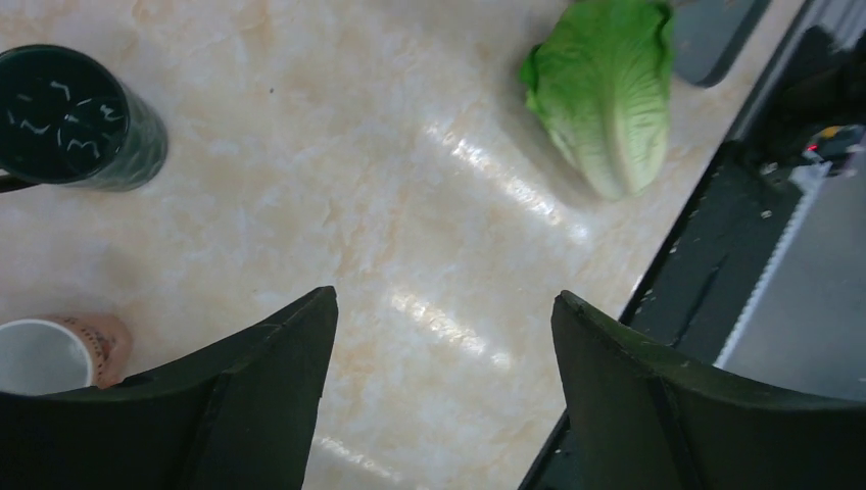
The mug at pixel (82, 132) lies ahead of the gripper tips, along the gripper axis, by 21.4 cm.
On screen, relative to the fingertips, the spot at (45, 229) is higher.
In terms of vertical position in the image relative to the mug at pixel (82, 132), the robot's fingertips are further down.
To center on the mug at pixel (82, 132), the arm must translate left.
